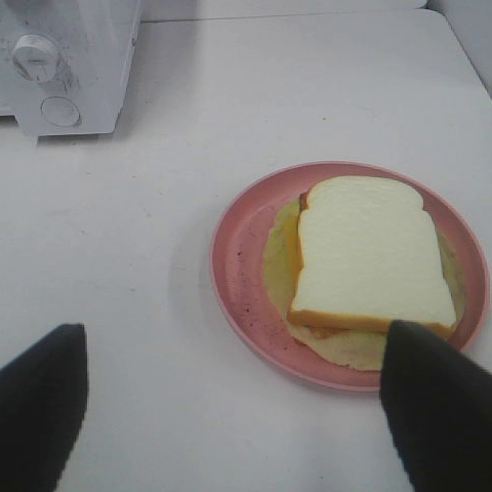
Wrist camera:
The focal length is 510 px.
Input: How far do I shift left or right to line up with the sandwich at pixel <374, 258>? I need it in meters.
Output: For the sandwich at pixel <374, 258>: 0.104m to the right.
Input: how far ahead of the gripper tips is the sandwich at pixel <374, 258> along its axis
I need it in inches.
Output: 8.9in more.
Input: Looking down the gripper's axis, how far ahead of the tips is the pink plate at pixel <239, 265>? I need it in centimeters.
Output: 27.8cm.
